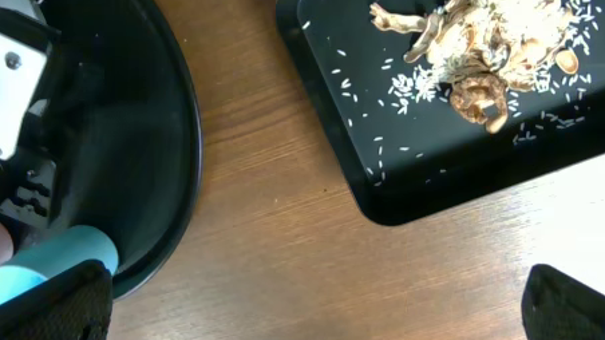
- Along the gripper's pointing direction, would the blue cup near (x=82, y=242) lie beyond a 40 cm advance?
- Nope.
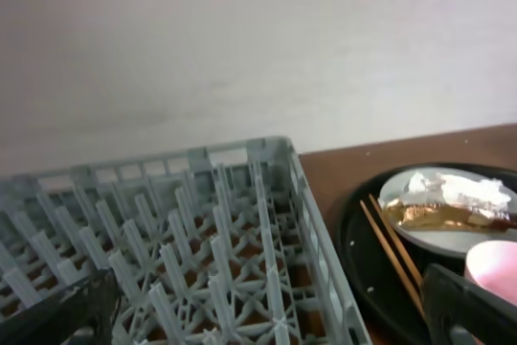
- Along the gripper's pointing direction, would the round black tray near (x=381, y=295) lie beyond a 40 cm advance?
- Nope.
